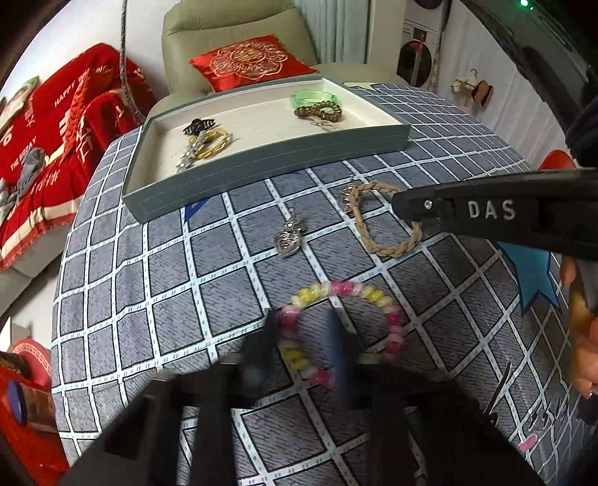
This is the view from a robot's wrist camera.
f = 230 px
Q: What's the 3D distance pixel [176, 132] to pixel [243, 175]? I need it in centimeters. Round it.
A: 19 centimeters
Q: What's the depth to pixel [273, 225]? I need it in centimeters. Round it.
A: 17 centimeters
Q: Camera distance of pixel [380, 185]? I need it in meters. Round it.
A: 0.17 meters
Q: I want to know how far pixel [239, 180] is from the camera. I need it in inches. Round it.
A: 7 inches
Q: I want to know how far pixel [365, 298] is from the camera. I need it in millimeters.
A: 134 millimeters
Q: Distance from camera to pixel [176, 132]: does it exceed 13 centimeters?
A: yes
